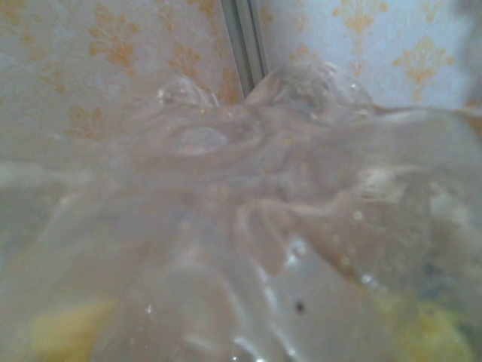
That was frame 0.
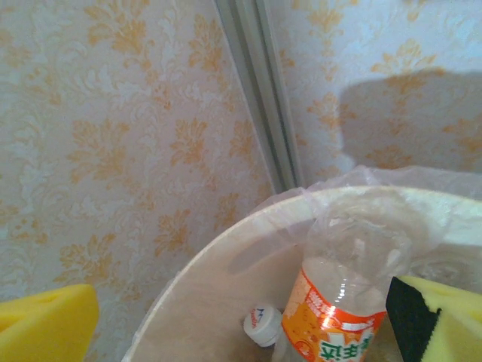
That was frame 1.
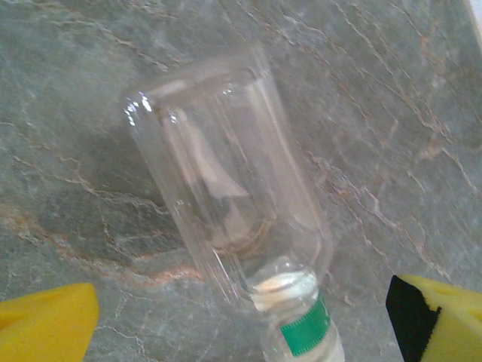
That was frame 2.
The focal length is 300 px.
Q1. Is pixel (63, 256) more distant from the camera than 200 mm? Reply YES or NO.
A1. NO

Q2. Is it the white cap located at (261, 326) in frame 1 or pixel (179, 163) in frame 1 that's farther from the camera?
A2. pixel (179, 163) in frame 1

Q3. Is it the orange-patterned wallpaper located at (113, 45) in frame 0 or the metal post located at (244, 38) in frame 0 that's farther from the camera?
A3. metal post

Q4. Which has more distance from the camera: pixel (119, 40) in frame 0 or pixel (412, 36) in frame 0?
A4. pixel (412, 36) in frame 0

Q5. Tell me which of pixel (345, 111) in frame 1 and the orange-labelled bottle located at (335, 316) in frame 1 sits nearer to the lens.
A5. orange-labelled bottle located at (335, 316) in frame 1

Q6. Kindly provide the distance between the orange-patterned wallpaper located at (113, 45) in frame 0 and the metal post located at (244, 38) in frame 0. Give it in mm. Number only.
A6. 191

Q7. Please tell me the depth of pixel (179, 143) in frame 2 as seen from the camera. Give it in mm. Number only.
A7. 153

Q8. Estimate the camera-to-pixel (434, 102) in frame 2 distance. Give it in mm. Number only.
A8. 214

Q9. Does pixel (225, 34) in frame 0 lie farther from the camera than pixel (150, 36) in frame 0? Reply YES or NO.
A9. YES

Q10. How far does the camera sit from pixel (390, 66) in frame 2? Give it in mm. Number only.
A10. 196

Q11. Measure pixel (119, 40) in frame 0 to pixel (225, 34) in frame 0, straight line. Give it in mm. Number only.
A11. 167

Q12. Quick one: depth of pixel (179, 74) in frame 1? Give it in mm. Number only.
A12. 260

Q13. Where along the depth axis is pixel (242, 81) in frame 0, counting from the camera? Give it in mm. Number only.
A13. 443

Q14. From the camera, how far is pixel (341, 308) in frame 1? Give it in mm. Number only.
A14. 168

